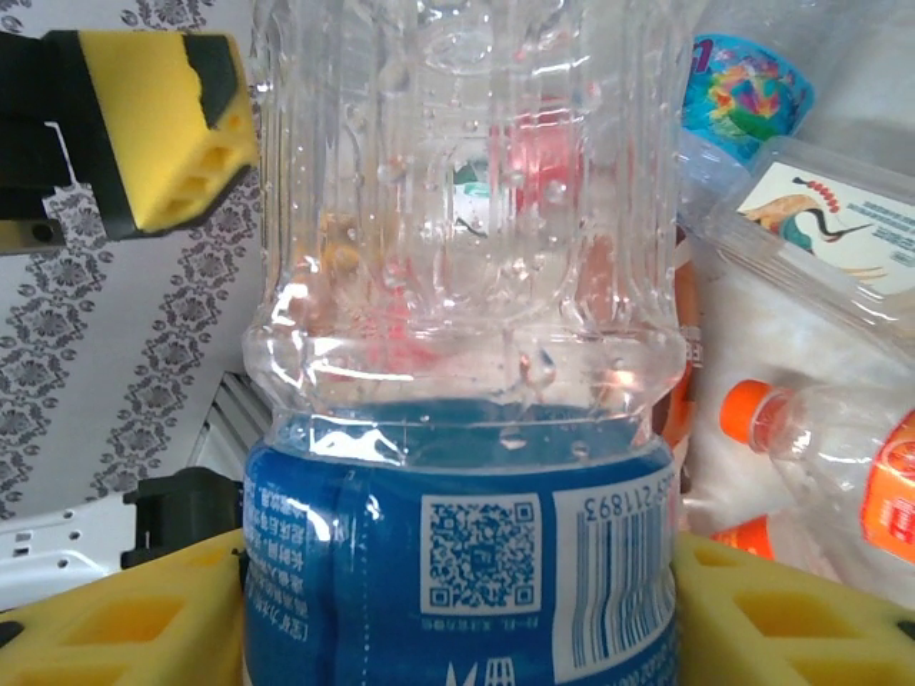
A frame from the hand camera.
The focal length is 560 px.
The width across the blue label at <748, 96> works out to 2 inches.
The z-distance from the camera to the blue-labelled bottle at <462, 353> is 3 inches.
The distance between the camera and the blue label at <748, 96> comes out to 10 inches.
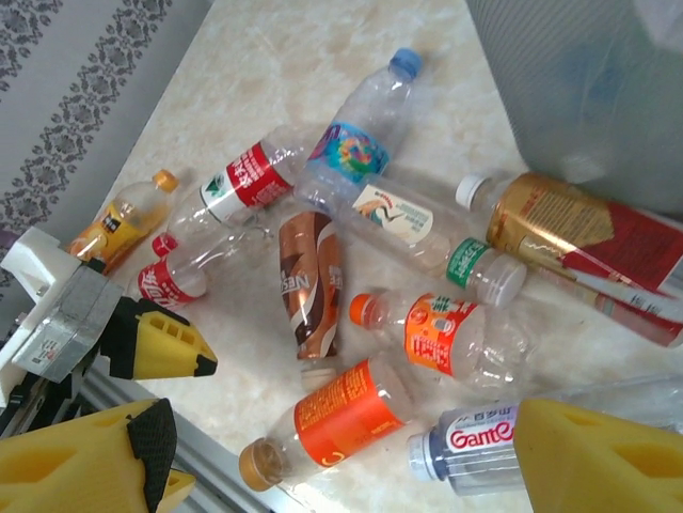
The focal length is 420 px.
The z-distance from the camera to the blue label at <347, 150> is 15 inches.
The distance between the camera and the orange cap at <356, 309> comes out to 15 inches.
